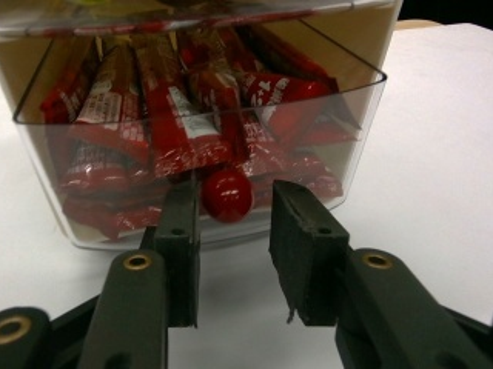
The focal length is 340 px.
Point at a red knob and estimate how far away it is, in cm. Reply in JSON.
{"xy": [227, 192], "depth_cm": 9.0}
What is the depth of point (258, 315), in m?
0.136
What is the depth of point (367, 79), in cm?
12.0
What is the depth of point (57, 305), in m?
0.142
